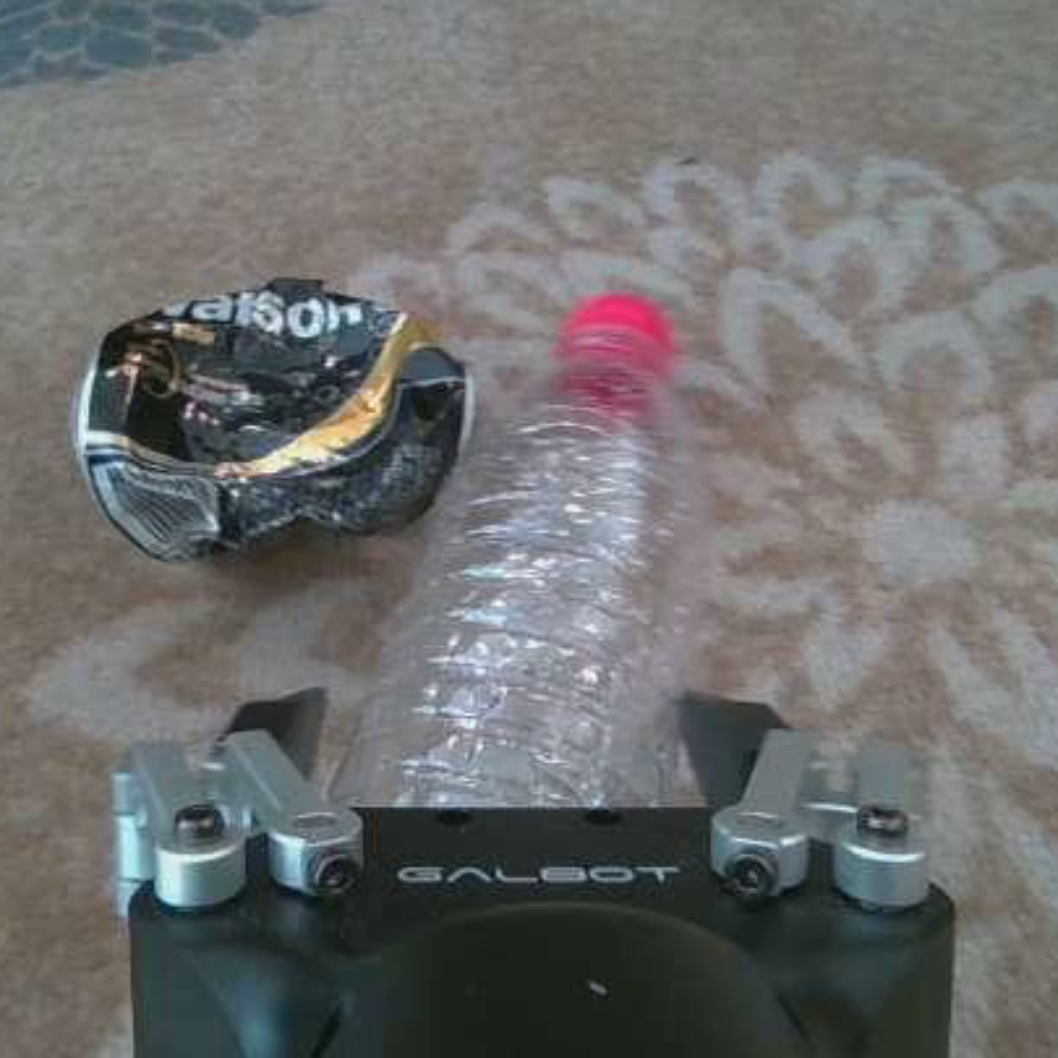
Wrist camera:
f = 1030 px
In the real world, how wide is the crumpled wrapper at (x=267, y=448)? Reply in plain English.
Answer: The physical width of the crumpled wrapper at (x=267, y=448) comes out to 0.100 metres.
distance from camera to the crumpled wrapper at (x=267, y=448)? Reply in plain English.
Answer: Measured from the camera, the crumpled wrapper at (x=267, y=448) is 0.260 metres away.
